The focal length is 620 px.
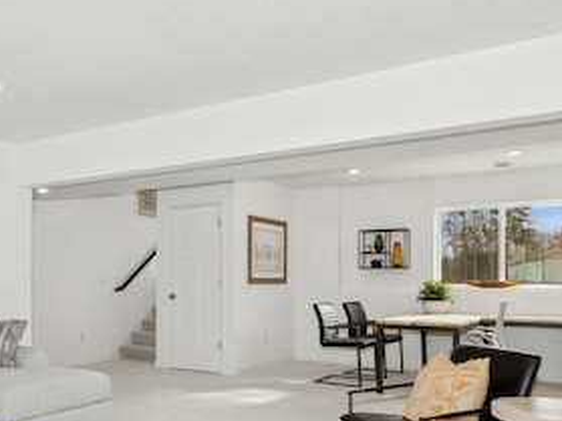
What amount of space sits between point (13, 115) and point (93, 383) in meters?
2.32

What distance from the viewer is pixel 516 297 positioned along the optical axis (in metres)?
7.63

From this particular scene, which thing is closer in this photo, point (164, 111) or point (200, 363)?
point (164, 111)

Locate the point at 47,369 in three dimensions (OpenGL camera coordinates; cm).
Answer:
(-166, -113, -416)

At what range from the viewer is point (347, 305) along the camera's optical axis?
7.11 metres

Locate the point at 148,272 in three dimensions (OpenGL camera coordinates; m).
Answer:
(-2.01, -0.94, -9.09)

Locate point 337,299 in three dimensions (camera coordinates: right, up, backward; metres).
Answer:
(0.71, -1.21, -8.53)

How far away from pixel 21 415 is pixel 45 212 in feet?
14.8

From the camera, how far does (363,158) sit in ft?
18.5

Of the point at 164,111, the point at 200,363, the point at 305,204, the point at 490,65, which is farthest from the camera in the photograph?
the point at 305,204

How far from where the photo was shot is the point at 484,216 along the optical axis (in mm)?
7874

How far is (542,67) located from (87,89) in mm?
2854

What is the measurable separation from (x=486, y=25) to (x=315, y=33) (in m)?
0.89

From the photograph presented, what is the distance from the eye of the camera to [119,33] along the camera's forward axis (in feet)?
11.2

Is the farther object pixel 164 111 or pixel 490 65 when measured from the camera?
pixel 164 111

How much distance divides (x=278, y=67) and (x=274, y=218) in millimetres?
4290

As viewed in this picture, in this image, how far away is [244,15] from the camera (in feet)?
10.8

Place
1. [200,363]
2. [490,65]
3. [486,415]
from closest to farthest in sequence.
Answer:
[486,415]
[490,65]
[200,363]

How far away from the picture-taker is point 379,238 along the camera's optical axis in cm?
829

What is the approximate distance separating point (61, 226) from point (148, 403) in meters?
3.31

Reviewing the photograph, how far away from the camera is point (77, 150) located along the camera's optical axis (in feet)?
18.2

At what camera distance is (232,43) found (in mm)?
3654

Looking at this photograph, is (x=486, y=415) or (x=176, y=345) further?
(x=176, y=345)
